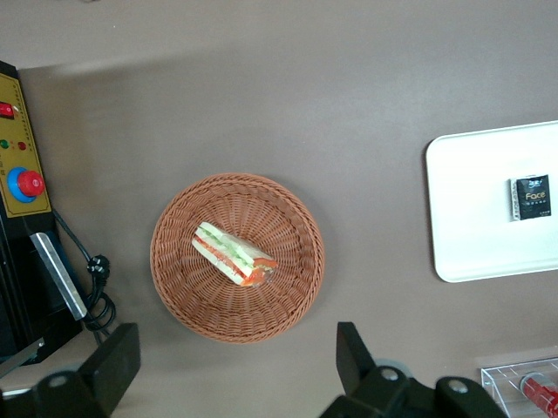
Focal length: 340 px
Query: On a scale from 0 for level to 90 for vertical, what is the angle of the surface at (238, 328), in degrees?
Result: 49°
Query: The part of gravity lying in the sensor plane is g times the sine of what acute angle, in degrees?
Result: 6°
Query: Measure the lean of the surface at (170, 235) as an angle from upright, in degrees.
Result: 34°
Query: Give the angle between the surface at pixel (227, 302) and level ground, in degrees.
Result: 9°
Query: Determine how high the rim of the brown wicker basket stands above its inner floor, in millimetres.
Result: 53 mm
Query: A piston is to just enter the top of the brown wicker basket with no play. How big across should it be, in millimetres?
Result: 265 mm
